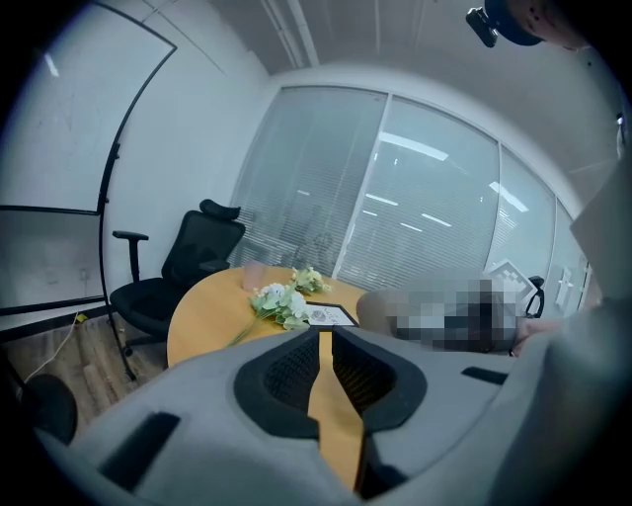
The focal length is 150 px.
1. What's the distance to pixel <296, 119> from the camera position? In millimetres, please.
1035 mm
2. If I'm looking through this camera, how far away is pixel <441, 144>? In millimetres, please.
790 mm
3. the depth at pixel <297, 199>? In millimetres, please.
1072 mm
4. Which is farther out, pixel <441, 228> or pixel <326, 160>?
pixel <326, 160>
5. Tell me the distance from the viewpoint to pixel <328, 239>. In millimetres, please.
1034 mm
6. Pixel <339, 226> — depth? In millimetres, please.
1012 mm
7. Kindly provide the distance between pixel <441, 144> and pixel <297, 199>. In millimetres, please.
1199 mm
